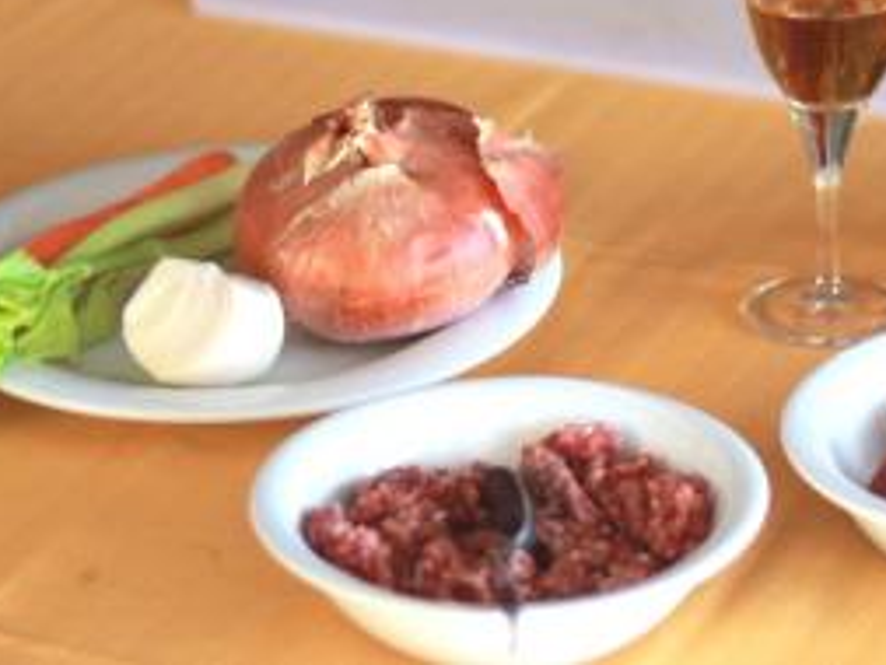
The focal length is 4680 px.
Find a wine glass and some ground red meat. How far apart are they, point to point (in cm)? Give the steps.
Wine glass: pixel (828, 68), depth ≈ 174.3 cm
Ground red meat: pixel (572, 523), depth ≈ 157.1 cm
Gap across the image ≈ 18.5 cm
Depth gap = 174.3 - 157.1 = 17.2 cm
Total distance = √(gap across the image² + depth gap²) = √(18.5² + 17.2²) = 25.3 cm
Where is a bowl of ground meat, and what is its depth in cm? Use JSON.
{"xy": [464, 547], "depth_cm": 156.0}
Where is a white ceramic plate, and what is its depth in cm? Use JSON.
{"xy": [299, 358], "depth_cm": 173.7}
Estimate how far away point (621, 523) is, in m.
1.575
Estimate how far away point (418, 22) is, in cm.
208.3
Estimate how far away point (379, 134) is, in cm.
172.7
